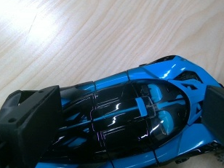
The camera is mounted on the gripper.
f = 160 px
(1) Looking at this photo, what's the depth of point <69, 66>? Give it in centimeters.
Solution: Along the camera's viewing axis, point <69, 66> is 14.8 cm out.
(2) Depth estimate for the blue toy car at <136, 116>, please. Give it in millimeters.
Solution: The blue toy car at <136, 116> is at a depth of 90 mm.
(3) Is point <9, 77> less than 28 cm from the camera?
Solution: yes
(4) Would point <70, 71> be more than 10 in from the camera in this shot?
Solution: no
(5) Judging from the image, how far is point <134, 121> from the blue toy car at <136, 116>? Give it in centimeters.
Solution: Measured point to point, point <134, 121> and the blue toy car at <136, 116> are 0.4 cm apart.
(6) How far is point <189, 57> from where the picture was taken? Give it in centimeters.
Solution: In camera coordinates, point <189, 57> has a depth of 13.8 cm.
